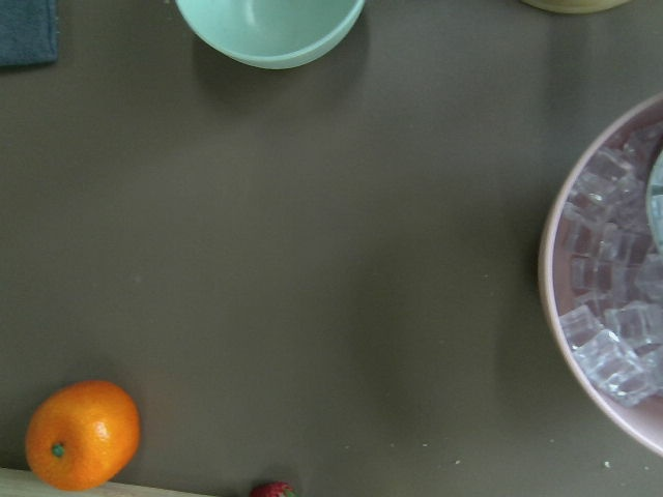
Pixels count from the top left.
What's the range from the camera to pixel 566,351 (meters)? 0.28
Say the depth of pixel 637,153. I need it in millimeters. 283
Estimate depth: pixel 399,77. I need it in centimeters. 34
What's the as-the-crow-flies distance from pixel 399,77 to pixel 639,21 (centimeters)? 16
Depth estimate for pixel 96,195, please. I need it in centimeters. 37
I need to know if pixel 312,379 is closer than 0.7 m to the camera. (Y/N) Y.
